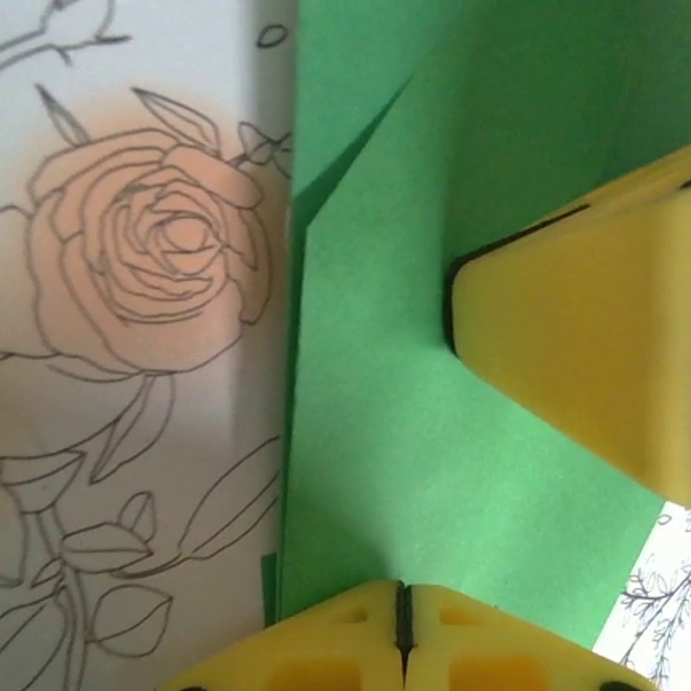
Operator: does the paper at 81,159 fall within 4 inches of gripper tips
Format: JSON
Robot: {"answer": true}
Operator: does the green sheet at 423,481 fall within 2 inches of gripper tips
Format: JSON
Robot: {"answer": true}
